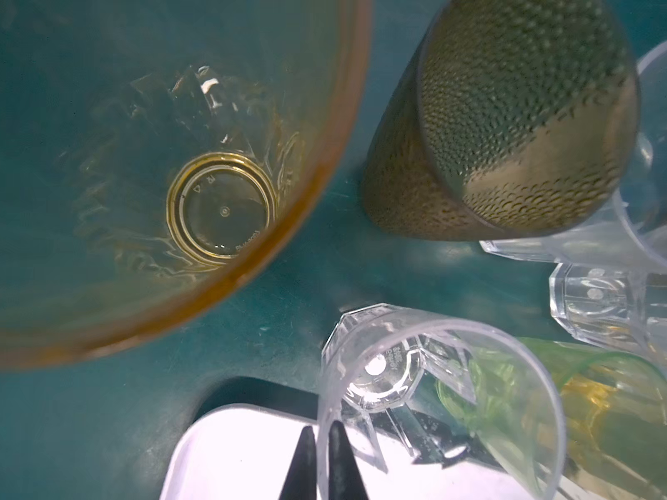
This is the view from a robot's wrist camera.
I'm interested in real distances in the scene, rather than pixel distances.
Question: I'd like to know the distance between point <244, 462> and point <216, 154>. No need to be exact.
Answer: About 17 cm.

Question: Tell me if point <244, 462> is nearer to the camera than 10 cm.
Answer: No.

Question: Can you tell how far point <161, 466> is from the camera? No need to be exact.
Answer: About 15 cm.

